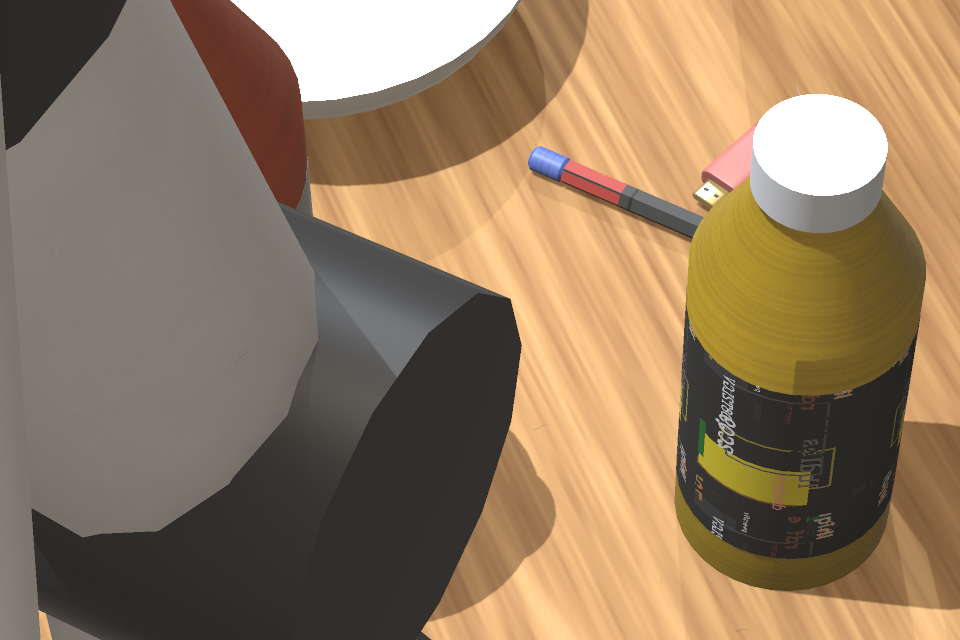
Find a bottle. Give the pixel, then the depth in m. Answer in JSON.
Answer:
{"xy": [798, 353], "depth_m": 0.704}

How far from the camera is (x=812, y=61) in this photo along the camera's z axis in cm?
89.2

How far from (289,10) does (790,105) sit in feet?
0.811

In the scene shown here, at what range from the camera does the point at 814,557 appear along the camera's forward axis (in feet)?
2.529

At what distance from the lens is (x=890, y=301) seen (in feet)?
2.314

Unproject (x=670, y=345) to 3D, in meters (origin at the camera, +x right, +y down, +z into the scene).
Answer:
(0.051, 0.007, 0.830)

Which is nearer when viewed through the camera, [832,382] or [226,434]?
[226,434]

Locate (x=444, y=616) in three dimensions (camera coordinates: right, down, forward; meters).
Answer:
(-0.009, 0.075, 0.779)

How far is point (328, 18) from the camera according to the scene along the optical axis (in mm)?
900

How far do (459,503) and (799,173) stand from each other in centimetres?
12.6

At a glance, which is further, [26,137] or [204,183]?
[204,183]

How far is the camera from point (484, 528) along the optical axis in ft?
2.609

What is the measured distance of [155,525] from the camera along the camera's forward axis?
54.7 cm

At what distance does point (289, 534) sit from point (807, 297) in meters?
0.196

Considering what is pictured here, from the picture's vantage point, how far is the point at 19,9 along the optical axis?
1.209 feet

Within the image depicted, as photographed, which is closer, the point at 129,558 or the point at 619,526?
the point at 129,558

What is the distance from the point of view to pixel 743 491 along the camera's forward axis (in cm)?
75.2

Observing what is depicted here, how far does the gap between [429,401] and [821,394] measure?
0.570 feet
